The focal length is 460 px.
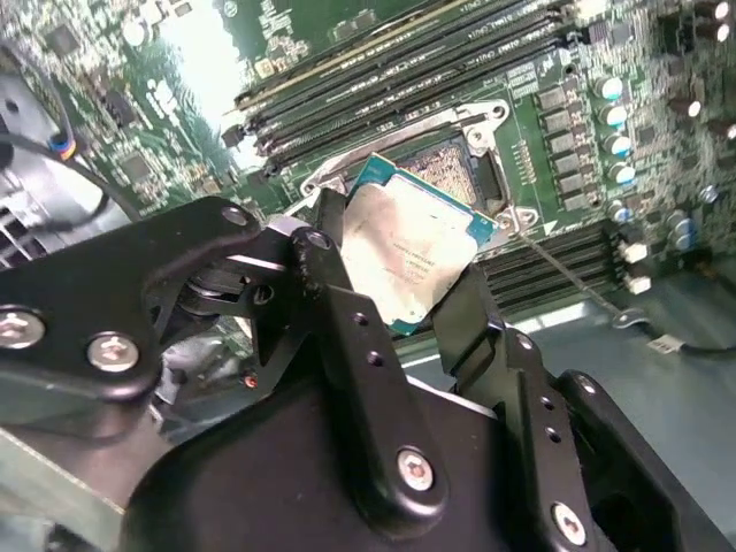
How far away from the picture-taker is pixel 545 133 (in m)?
0.21

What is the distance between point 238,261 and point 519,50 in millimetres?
154

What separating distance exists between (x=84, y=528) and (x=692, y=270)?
0.28 meters

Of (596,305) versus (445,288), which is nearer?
(445,288)

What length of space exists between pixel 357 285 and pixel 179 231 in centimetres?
7.2

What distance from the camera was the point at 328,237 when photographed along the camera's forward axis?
0.399 ft

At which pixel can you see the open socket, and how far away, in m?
(451, 169), 0.214 m

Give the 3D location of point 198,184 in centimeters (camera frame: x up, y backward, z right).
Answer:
(4.4, -22.7, -8.4)

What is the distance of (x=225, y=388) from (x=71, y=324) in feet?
0.93

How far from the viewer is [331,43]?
0.624ft

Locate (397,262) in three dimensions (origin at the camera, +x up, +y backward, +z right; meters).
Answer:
(0.003, -0.149, 0.010)

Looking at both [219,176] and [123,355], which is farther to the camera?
[219,176]

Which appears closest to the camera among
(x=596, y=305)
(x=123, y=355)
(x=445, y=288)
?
(x=123, y=355)

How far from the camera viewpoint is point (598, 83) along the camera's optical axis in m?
0.19

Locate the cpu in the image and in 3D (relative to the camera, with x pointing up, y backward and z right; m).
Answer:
[409, 247], at (0.008, -0.146, 0.014)

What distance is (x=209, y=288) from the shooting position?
0.10 meters

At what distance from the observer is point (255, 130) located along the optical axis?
20.5cm

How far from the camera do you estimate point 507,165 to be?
21.6 centimetres

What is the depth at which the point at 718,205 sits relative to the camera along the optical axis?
0.730ft
